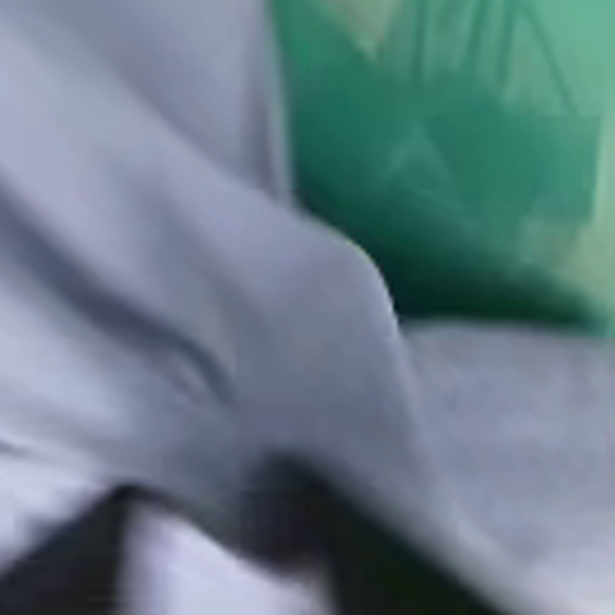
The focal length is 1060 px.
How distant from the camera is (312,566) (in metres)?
0.141

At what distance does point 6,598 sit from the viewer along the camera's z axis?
0.110 m

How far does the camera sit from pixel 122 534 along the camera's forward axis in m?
0.131

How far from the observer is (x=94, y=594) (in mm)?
113

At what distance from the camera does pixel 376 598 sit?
11.8 cm

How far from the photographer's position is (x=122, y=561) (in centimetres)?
12.2

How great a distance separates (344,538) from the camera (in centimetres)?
13.4

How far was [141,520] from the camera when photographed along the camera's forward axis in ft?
0.450
